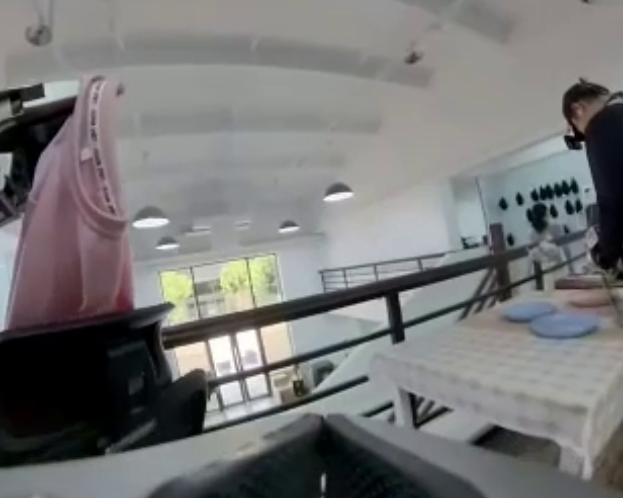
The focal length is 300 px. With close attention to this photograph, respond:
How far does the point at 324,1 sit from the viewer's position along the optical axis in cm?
322.8

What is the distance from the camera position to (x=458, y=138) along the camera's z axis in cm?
532.2

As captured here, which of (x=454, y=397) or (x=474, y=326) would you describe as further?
(x=474, y=326)

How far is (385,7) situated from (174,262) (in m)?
7.294

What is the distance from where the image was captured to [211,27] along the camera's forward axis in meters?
3.346

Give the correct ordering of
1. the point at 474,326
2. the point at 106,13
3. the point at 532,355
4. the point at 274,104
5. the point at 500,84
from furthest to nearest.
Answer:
the point at 274,104 > the point at 500,84 > the point at 106,13 > the point at 474,326 > the point at 532,355

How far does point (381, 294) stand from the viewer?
4.570 ft

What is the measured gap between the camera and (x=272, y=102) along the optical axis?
5314 mm

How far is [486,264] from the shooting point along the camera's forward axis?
1797 millimetres

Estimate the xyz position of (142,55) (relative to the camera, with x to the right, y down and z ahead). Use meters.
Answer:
(-2.210, -2.560, 3.357)

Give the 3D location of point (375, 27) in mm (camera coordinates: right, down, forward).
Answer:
(900, -3191, 3807)

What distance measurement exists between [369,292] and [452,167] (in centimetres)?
515.6

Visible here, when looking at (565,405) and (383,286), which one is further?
(383,286)

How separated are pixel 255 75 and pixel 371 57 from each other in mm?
1902

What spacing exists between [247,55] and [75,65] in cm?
232.3

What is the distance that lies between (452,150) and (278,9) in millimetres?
3993

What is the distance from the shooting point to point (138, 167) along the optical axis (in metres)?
5.863

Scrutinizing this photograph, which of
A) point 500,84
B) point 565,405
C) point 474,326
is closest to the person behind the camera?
point 565,405

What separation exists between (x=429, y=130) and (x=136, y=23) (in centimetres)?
537.4

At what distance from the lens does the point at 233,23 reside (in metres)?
3.369

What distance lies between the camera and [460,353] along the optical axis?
1.047m

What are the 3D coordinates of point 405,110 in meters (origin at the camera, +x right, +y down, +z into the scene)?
(2.042, -3.049, 6.206)

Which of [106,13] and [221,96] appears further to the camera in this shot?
[221,96]
